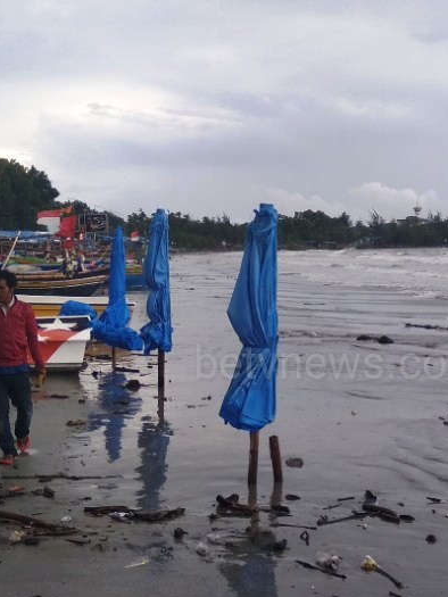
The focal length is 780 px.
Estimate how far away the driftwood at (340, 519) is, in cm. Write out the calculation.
Edge pixels: (316, 522), (368, 514)
Actual size ≈ 40.0 cm
Apparent size = √((368 − 316)² + (522 − 514)²) = 53 px
Depth = focal length × actual size ÷ apparent size = 780 × 40.0 ÷ 53 = 588.7 cm
